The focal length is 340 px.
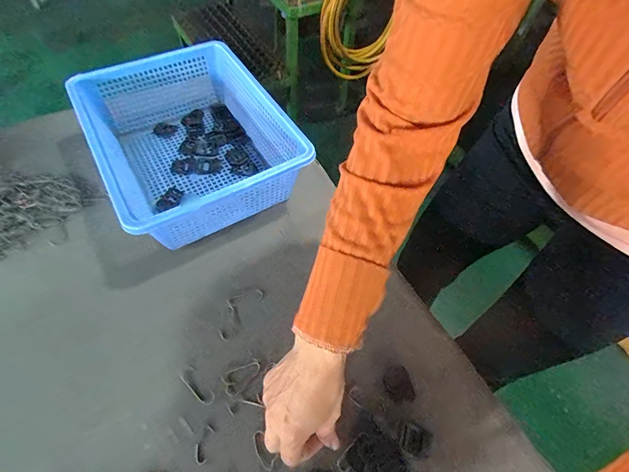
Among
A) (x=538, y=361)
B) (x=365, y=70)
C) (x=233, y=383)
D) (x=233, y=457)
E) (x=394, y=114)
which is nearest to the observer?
(x=394, y=114)

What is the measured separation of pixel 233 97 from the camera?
58.2 cm

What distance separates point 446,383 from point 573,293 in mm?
264

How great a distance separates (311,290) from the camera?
0.989 feet

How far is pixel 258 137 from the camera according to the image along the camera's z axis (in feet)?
1.781

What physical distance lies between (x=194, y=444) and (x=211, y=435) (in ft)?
0.055

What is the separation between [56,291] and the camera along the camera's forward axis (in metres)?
0.425

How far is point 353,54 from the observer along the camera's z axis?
136.8 cm

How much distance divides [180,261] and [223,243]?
0.197 feet

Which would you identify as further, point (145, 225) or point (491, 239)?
point (491, 239)

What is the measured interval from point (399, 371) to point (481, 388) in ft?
0.298

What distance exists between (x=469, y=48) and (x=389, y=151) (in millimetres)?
85

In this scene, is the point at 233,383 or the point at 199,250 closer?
the point at 233,383

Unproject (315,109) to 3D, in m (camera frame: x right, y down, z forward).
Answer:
(0.003, -0.617, 1.650)

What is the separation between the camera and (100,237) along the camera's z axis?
465mm

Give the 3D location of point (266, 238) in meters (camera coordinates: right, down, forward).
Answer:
(-0.069, 0.004, 0.478)

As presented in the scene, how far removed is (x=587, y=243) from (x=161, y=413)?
574 millimetres

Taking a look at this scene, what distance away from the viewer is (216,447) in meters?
0.339

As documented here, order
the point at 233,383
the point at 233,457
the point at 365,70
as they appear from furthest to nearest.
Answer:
the point at 365,70
the point at 233,383
the point at 233,457

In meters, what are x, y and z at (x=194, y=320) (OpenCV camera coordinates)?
(-0.141, 0.099, 0.395)

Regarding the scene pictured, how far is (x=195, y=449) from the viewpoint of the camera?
0.335m

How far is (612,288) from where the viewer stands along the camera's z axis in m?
0.448

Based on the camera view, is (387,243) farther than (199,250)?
No
